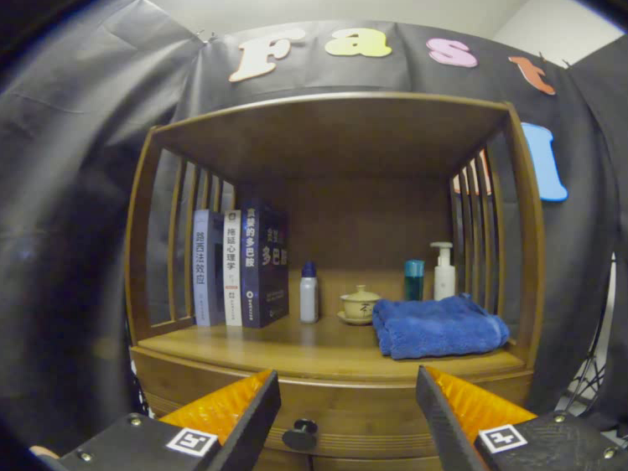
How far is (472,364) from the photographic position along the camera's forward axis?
0.252m

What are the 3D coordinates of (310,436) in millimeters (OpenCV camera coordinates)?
(-13, 239, 215)

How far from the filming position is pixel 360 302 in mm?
491

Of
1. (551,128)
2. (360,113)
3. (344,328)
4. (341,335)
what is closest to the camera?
(360,113)

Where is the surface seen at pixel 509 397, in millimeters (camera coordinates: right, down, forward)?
(220, 208, 199)

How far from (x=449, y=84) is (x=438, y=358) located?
881 mm

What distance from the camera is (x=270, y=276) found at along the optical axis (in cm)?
54.8

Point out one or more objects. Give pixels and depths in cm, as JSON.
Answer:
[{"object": "pump bottle", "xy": [443, 271], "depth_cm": 50.0}, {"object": "folded blue towel", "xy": [438, 326], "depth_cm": 29.8}, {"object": "small white bottle", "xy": [308, 292], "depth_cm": 53.5}, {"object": "countertop", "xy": [277, 350], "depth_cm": 35.1}, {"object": "dark round knob", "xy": [301, 435], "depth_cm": 21.6}, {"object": "lidded tea cup", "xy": [360, 303], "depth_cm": 49.1}]

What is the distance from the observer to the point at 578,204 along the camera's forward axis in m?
0.558

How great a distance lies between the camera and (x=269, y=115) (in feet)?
1.222

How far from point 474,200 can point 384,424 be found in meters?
0.447

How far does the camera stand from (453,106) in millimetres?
302

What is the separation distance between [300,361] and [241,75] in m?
1.016

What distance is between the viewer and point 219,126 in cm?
39.7

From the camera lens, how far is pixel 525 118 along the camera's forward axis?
0.618 metres

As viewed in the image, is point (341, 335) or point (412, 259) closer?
point (341, 335)

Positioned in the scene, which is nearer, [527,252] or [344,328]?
[527,252]

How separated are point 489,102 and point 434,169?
269mm
